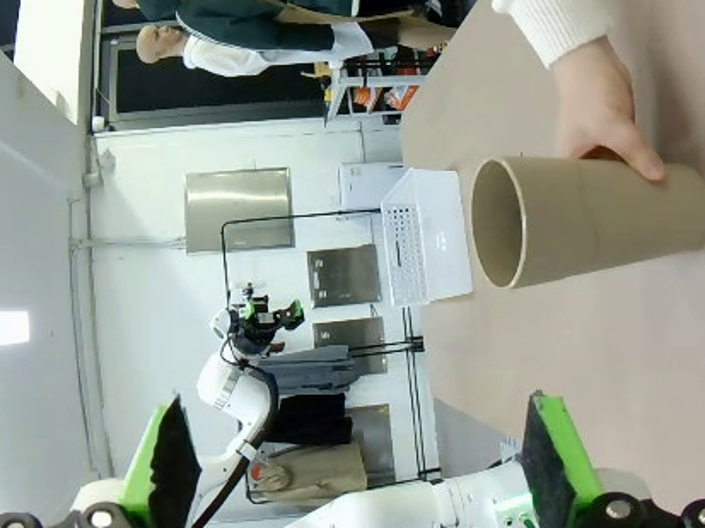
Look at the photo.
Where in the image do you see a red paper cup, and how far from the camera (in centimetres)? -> I don't see the red paper cup anywhere in the frame.
